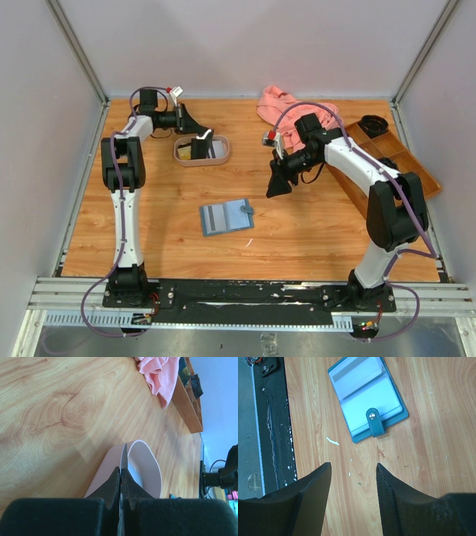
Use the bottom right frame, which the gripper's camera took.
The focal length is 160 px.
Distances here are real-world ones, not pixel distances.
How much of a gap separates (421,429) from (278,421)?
332 mm

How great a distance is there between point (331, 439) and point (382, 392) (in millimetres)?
129

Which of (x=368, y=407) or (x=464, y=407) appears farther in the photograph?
(x=368, y=407)

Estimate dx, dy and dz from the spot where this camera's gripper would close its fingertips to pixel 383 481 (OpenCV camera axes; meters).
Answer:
(0.021, 0.003, -0.049)

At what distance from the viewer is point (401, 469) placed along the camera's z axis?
24.7cm

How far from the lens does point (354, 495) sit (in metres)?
0.29

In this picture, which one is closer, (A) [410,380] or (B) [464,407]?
(B) [464,407]

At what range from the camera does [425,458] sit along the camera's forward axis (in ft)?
0.75

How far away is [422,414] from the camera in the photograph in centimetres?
23.3

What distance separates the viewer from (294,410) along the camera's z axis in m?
0.36

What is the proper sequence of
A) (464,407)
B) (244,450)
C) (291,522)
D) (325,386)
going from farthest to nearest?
(244,450), (325,386), (464,407), (291,522)

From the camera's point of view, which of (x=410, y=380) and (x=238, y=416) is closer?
(x=410, y=380)

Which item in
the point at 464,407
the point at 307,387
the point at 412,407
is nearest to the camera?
the point at 464,407

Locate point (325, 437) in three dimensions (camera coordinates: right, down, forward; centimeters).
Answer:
(-6.3, -1.7, 32.0)

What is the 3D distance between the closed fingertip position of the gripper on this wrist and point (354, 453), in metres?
0.14

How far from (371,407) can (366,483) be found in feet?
0.42

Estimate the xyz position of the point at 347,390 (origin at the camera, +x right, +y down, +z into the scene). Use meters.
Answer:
(-0.016, -0.098, 0.284)

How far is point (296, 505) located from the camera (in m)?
0.07

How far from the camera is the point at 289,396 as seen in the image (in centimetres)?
37.4

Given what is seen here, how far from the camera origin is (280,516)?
0.06 metres

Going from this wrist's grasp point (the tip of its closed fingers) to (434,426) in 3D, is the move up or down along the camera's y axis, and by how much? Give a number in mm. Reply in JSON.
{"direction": "up", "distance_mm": 47}

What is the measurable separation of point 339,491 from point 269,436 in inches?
9.49

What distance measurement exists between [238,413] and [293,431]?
25.2 cm

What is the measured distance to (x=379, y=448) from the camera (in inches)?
10.43

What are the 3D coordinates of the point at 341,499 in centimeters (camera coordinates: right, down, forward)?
(-2.8, 9.8, 29.8)

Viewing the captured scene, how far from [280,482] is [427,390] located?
0.36 metres

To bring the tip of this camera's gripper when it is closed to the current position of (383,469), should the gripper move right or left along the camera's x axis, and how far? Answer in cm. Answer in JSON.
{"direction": "right", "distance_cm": 2.5}
